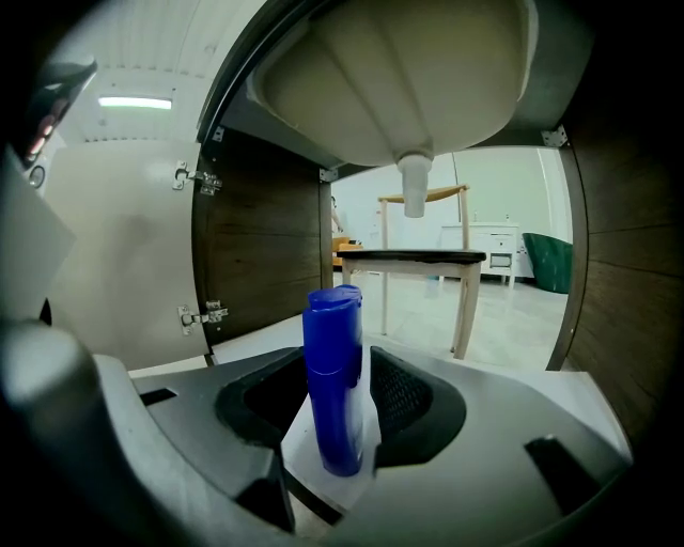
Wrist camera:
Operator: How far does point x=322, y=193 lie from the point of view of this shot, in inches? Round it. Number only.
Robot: 22
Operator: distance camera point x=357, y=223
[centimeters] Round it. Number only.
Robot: 332
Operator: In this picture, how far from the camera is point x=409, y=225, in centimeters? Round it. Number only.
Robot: 263
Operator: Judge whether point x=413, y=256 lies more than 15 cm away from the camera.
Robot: yes
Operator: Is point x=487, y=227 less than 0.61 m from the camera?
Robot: no
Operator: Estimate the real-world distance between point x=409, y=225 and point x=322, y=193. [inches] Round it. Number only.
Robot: 98
